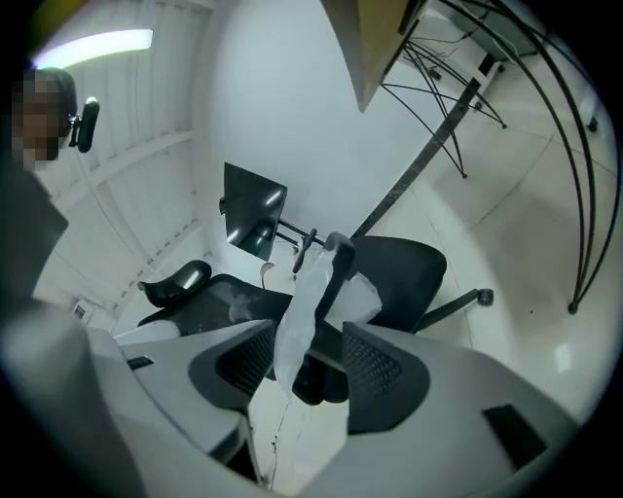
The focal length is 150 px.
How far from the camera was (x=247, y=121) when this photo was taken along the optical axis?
114.8cm

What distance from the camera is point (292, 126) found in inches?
44.26

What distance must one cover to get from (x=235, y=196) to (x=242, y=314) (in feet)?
4.324

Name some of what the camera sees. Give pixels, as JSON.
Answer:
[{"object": "bag", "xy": [301, 306]}]

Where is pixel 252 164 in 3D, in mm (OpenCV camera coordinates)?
(-669, -930, 1492)

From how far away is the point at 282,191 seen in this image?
1.234 meters

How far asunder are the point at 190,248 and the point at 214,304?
310.6 centimetres

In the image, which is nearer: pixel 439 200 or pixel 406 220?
pixel 439 200

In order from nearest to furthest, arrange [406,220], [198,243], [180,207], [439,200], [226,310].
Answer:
[226,310]
[439,200]
[406,220]
[180,207]
[198,243]

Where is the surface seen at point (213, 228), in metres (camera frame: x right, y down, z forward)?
(-1.907, -0.347, 2.556)

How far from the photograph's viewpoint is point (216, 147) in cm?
141.6

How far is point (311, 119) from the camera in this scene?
1041mm

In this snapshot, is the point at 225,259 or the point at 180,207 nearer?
the point at 180,207

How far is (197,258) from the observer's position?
2.981 meters

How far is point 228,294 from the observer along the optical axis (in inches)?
21.40

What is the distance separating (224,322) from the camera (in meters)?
0.415

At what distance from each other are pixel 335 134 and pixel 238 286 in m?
1.359

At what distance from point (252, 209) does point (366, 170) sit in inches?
46.95
